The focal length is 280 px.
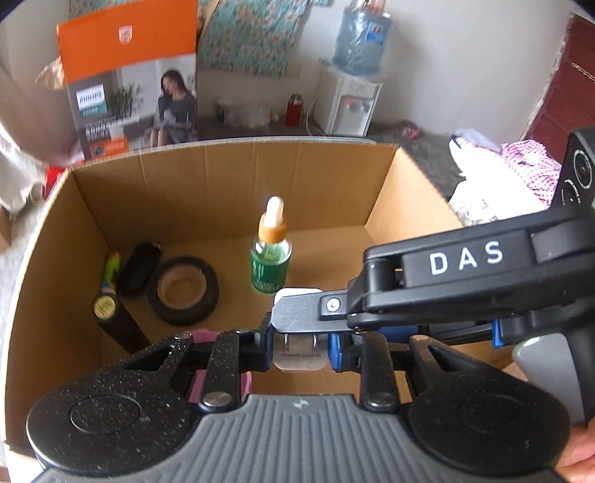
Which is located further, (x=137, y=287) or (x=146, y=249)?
(x=146, y=249)

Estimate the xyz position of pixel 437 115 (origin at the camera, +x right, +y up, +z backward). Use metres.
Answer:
(1.063, 1.067, -1.749)

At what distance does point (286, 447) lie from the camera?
0.148 feet

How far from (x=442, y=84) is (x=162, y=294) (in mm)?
2160

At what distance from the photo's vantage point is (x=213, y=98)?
4.488 feet

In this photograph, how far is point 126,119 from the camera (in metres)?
0.723

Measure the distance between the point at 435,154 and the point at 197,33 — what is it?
1.604 meters

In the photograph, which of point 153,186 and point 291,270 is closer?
point 153,186

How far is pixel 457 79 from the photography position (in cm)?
150.3

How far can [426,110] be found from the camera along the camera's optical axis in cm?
171.1

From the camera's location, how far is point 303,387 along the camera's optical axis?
0.212 meters

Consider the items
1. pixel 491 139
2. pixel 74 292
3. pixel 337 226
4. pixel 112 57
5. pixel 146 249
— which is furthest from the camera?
pixel 491 139

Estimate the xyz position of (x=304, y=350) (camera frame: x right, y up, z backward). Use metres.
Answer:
(0.002, -0.047, -0.130)

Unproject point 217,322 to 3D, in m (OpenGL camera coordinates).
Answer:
(-0.074, -0.061, -0.237)

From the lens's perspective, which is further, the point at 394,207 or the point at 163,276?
the point at 394,207

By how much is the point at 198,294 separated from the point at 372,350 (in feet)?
0.622

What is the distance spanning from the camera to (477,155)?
44.6cm

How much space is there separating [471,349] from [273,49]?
1.616 metres

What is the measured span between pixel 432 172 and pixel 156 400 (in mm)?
1722

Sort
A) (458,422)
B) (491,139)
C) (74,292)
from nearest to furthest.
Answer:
1. (458,422)
2. (74,292)
3. (491,139)

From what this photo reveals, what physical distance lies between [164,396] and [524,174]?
1.957 feet

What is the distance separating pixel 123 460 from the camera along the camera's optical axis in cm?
3.4

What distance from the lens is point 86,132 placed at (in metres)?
0.676
